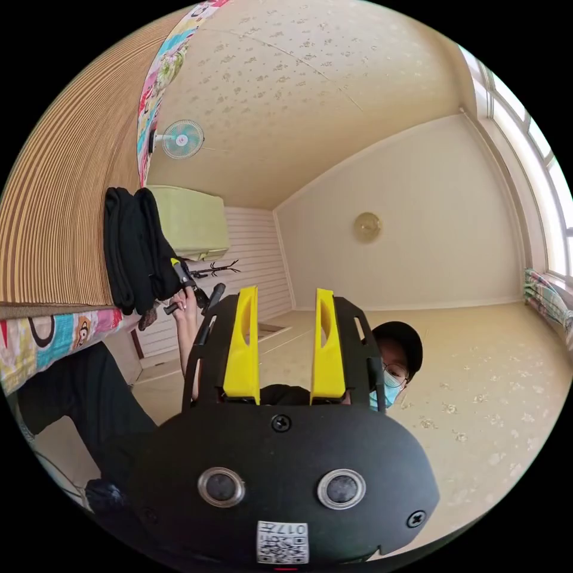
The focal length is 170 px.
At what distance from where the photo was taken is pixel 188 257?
1.913m
